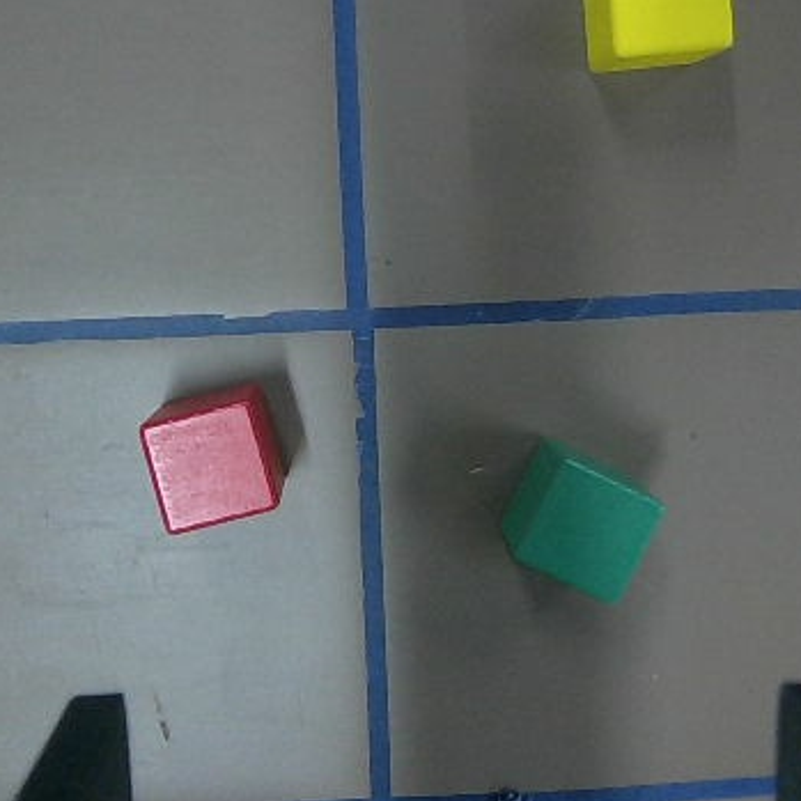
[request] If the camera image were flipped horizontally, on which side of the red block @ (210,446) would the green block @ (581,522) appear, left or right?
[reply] left
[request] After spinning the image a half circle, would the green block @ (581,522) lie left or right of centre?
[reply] left
